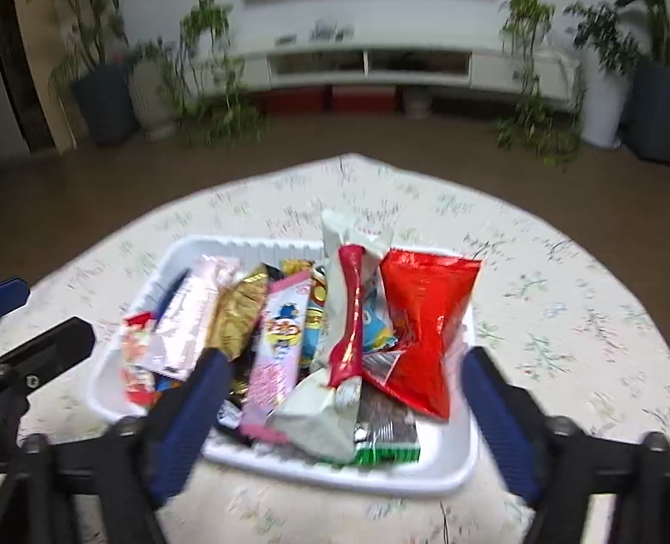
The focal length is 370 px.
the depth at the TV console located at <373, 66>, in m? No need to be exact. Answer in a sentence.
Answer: The camera sees the TV console located at <373, 66> at a depth of 1.68 m.
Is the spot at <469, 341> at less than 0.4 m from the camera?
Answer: Yes
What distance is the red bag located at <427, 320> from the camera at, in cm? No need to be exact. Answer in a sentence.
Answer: The distance between the lens and the red bag located at <427, 320> is 22 cm.
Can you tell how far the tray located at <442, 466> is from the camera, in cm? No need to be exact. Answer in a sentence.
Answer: The distance between the lens and the tray located at <442, 466> is 19 cm.
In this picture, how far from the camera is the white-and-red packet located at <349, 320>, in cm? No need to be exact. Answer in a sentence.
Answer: Seen from the camera, the white-and-red packet located at <349, 320> lies at a depth of 22 cm.
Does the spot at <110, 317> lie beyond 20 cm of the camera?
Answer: Yes
